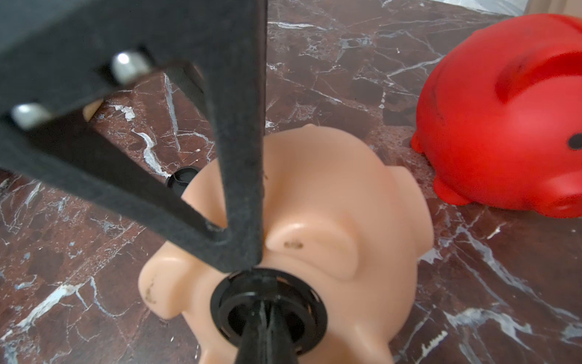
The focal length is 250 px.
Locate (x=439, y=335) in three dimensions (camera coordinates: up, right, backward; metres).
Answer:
(-0.082, 0.084, -0.157)

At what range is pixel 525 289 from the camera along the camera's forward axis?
0.171m

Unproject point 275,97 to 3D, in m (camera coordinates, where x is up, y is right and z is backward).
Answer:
(0.094, -0.021, -0.291)

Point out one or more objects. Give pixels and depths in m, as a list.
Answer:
- red piggy bank (530,120): 0.134 m
- black plug (310,309): 0.089 m

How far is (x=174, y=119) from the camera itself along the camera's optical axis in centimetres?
27.7

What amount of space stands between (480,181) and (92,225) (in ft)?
0.955

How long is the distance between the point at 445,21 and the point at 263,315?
0.445 m

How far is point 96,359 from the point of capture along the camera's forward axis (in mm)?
147

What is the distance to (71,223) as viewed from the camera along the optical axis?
20.2cm

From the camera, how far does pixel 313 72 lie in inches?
12.46

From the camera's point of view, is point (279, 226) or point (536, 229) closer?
point (279, 226)

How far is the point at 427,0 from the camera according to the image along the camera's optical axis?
41.7 cm

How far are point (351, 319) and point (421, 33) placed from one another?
385mm

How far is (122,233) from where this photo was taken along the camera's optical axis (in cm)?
19.6

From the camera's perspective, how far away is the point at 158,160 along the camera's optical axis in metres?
0.240

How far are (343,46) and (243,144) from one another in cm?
35.3

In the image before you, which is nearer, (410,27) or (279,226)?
(279,226)

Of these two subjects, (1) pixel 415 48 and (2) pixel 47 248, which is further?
(1) pixel 415 48
